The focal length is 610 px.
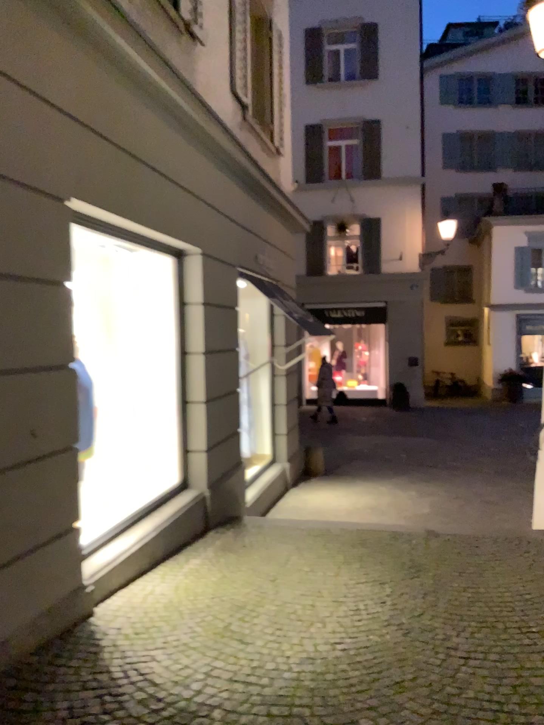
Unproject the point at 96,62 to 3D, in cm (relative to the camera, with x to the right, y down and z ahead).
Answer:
(-92, -154, 320)

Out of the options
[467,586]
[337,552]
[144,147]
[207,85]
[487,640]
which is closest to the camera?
[487,640]

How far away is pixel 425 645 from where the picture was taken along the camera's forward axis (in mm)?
2791

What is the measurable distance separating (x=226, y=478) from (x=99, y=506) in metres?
1.02

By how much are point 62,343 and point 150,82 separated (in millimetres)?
1793

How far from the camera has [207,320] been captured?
500 centimetres

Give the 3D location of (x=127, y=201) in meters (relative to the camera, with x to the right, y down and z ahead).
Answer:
(-0.84, -0.90, 3.57)

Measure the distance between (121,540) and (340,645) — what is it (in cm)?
142

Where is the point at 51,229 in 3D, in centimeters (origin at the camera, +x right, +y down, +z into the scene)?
(-102, -58, 282)

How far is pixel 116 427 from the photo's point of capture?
491cm

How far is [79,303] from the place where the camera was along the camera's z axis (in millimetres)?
4797

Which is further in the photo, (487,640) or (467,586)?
(467,586)

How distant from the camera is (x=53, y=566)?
2818 mm

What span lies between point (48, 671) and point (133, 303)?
3039 mm

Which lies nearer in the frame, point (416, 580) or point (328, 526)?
point (416, 580)

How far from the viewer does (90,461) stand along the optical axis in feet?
15.5

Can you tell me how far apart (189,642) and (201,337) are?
2636 millimetres

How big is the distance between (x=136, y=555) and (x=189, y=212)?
2.46m

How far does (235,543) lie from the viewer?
172 inches

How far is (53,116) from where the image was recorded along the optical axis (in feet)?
9.28

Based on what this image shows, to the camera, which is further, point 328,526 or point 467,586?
point 328,526

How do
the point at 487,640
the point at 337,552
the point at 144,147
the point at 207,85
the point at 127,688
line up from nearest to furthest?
the point at 127,688
the point at 487,640
the point at 144,147
the point at 337,552
the point at 207,85

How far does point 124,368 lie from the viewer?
4957 millimetres
